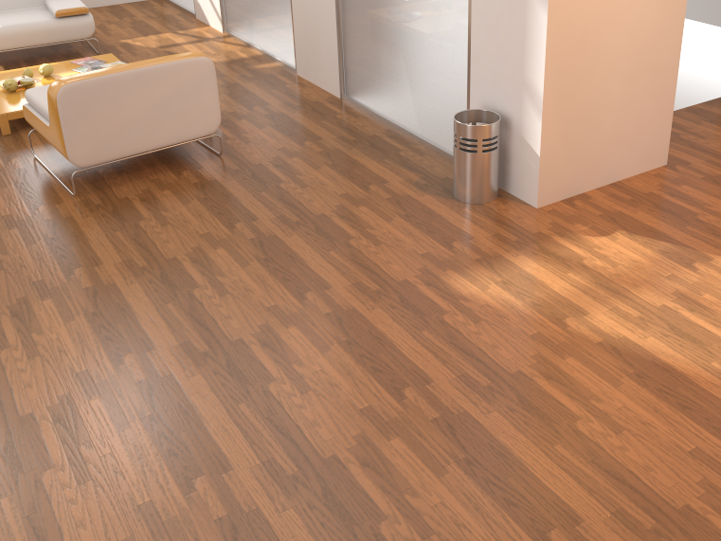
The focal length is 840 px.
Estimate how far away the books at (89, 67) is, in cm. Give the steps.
Edge pixels: (72, 70), (105, 62)
Physical size ≈ 25.7 cm
Size in the image = sqrt((105 - 72)^2 + (70 - 62)^2) = 34 px
Distance from the camera = focal length * physical size / size in the image = 840 * 25.7 / 34 = 634.9 cm
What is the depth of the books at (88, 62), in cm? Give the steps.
Edge pixels: (69, 61), (107, 64)
Physical size ≈ 29.5 cm
Size in the image = sqrt((107 - 69)^2 + (64 - 61)^2) = 38 px
Distance from the camera = focal length * physical size / size in the image = 840 * 29.5 / 38 = 652.1 cm
